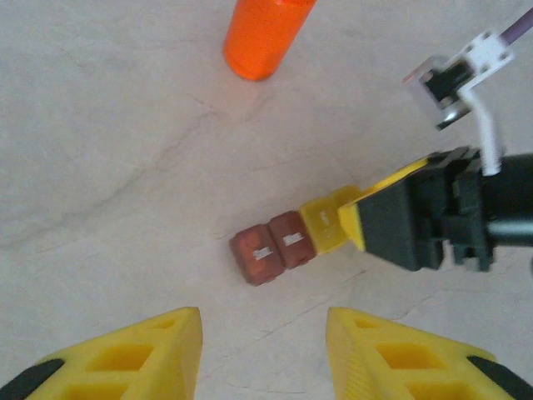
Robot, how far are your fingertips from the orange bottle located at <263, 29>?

approx. 21.3 cm

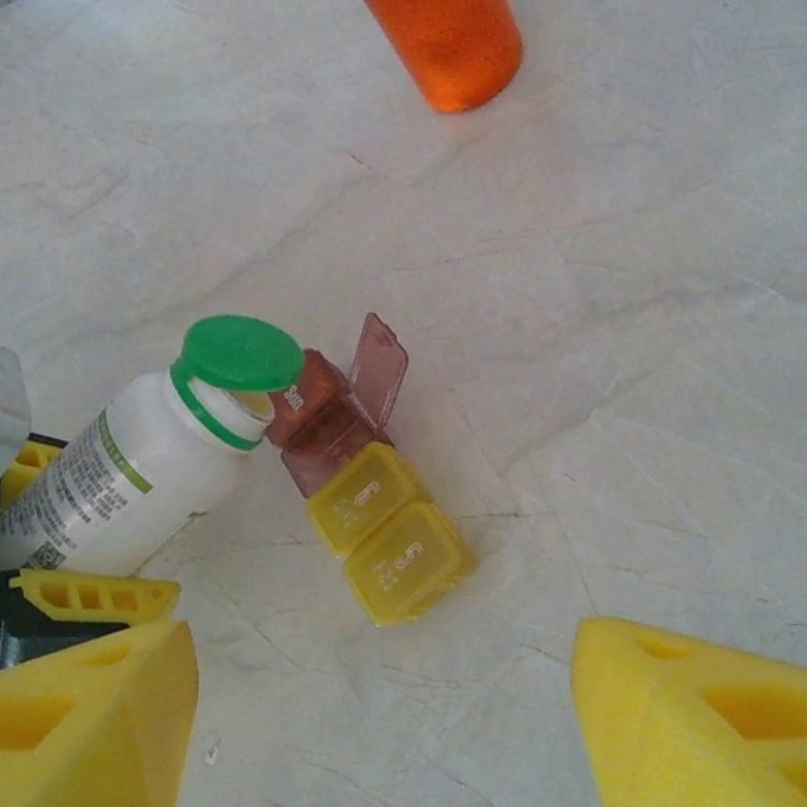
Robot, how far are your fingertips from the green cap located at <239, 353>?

approx. 13.6 cm

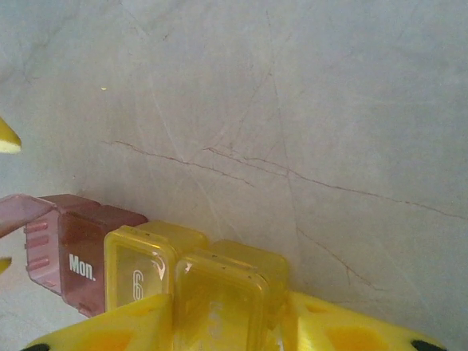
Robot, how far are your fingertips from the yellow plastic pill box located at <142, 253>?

approx. 3.0 cm

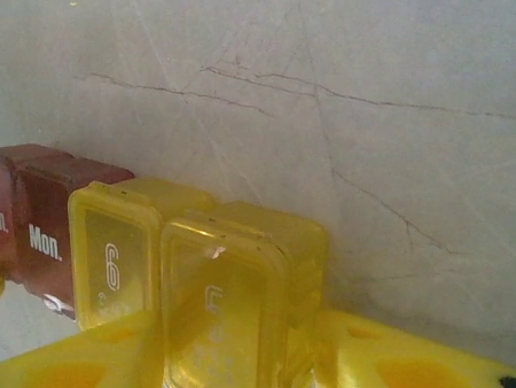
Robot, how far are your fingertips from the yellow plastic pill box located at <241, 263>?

approx. 2.2 cm

